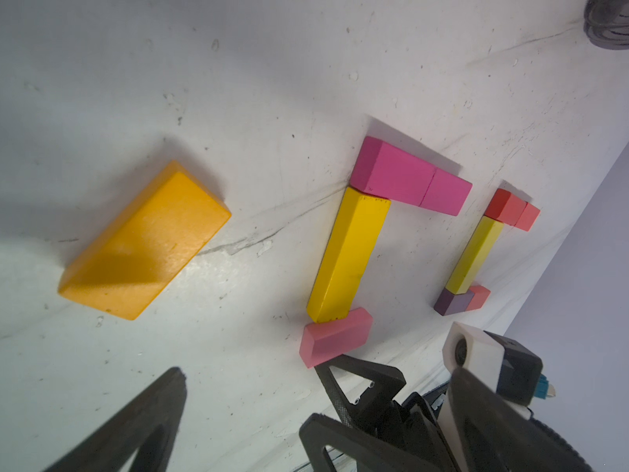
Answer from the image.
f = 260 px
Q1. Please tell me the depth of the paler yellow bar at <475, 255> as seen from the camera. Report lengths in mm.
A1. It's roughly 287 mm from the lens.

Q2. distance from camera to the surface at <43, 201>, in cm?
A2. 9.3 cm or so.

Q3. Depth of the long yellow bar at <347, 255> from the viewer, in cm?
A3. Its depth is about 17.1 cm.

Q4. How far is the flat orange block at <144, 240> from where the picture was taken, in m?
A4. 0.103 m or so.

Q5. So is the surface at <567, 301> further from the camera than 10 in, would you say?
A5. yes

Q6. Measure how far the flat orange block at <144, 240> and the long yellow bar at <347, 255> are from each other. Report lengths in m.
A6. 0.111 m

